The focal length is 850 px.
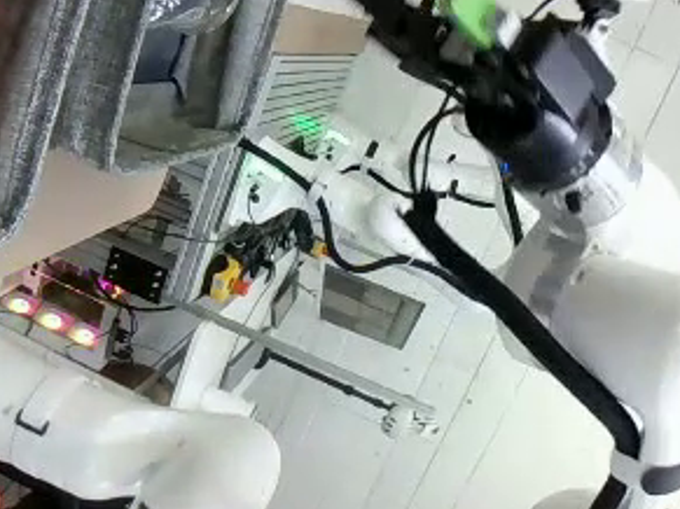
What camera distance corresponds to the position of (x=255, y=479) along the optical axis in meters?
0.80

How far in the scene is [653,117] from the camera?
348.9 cm

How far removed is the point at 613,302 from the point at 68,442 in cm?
51.0

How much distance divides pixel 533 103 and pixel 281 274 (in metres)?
2.11

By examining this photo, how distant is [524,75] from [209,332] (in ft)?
5.27

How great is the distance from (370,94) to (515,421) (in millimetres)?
1674

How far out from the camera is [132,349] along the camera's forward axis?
251.4cm

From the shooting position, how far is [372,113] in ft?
10.61

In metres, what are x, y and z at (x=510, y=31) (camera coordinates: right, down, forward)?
(0.094, -0.125, 0.455)

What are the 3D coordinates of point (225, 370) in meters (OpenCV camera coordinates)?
(-0.316, 0.316, 2.315)

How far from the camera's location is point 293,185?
2.06 m

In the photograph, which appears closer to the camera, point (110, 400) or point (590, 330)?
point (590, 330)

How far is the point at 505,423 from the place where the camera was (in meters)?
3.85

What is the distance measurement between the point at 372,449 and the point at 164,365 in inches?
74.01

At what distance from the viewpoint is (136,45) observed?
530 mm

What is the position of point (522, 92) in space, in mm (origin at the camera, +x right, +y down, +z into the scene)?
(105, -95, 479)

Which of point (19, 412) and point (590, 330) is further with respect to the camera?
point (19, 412)

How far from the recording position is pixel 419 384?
152.45 inches

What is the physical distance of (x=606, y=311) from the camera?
550 mm

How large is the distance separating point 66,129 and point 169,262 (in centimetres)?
138.7

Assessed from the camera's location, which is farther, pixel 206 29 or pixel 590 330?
pixel 206 29
